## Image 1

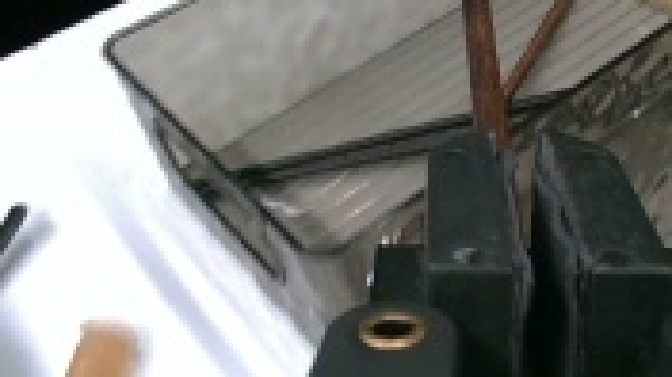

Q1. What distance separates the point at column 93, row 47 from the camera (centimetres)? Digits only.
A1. 46.8

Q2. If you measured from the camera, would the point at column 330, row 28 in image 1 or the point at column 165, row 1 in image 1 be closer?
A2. point at column 330, row 28 in image 1

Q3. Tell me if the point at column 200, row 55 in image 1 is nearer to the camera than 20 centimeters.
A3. no

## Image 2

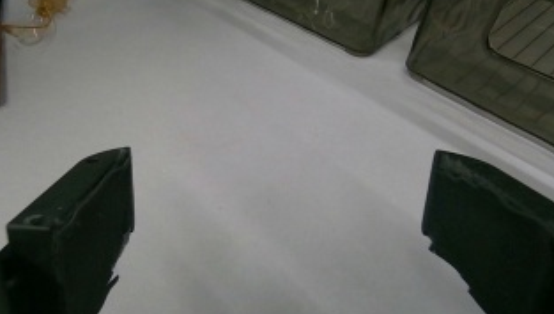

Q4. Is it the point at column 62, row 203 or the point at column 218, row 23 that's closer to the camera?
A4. point at column 62, row 203

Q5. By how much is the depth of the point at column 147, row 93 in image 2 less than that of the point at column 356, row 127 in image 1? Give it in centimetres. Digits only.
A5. 17.2

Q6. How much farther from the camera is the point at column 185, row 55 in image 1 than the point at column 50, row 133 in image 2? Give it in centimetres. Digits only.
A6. 16.5

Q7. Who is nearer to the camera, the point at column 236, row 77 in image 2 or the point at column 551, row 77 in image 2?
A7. point at column 551, row 77 in image 2

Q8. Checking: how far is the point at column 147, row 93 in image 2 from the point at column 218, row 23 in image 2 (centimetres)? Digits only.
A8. 8.0

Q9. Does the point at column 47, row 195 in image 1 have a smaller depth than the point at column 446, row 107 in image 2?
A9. no

